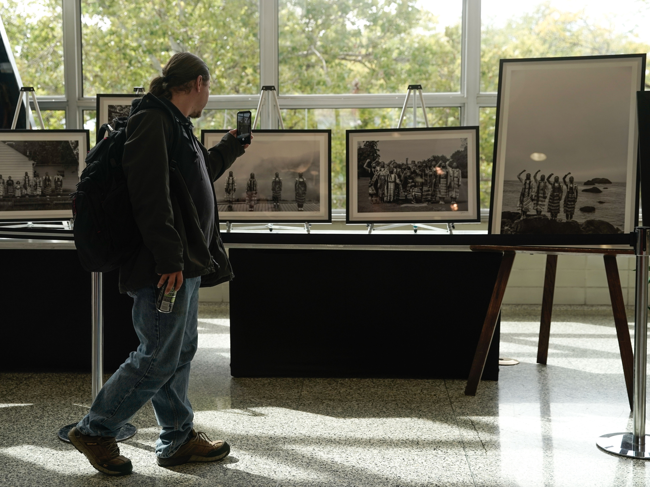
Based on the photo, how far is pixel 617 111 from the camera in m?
2.77

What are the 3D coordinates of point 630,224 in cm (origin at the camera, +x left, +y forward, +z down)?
(-132, 278, -8)

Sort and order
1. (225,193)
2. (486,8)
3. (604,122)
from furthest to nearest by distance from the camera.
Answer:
(486,8), (225,193), (604,122)

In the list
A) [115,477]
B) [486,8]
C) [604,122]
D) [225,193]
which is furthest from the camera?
[486,8]

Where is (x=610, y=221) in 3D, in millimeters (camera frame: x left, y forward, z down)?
(-1242, 2792, -95)

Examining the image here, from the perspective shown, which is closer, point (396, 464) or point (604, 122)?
point (396, 464)

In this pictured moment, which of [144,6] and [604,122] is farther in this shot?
[144,6]

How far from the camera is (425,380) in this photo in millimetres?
3222

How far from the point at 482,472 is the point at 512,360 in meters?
1.55

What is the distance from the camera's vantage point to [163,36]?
5.28m

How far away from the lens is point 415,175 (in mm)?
3205

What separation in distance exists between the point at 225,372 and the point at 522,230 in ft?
5.53

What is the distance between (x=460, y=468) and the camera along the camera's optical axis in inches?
86.9

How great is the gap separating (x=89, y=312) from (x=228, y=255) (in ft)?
2.58

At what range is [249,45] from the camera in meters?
5.24

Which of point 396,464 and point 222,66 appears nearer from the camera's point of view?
point 396,464

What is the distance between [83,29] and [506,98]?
12.8 ft

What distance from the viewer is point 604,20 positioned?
203 inches

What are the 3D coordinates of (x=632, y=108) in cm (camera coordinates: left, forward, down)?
(-132, 277, -58)

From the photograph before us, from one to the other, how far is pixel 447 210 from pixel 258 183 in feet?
3.23

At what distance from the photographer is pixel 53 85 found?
530 centimetres

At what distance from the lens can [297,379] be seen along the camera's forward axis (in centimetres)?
325

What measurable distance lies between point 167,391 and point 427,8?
4.14m
